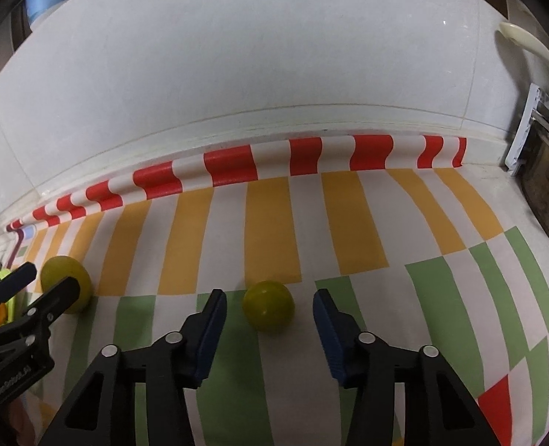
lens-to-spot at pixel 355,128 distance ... 194mm
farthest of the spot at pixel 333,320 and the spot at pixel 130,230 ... the spot at pixel 130,230
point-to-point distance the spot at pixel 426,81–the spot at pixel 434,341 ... 238mm
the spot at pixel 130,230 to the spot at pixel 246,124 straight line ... 149mm
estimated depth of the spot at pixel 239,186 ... 211mm
